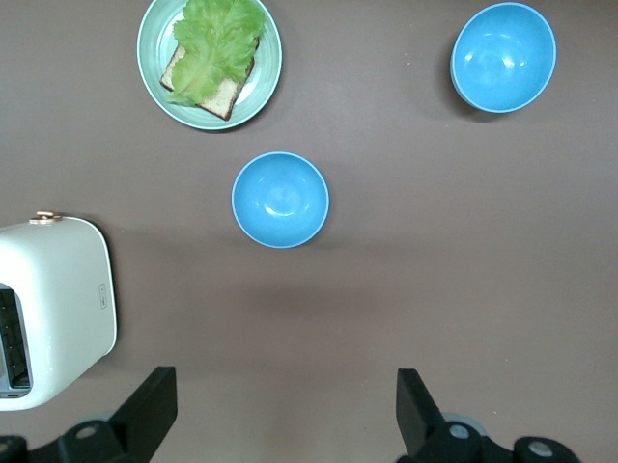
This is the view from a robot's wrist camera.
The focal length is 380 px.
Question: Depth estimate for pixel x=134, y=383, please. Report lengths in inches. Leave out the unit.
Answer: 25.0

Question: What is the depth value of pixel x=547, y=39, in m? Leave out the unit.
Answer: 0.489

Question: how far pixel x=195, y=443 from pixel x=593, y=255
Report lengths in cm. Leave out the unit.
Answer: 73.1

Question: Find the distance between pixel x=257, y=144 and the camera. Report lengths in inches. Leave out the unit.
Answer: 21.9

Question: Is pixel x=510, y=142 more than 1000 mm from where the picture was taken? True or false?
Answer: False

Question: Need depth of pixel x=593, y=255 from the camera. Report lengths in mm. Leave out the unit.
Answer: 577

